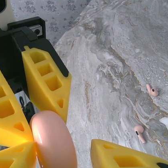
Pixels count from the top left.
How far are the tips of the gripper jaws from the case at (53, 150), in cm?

1.6

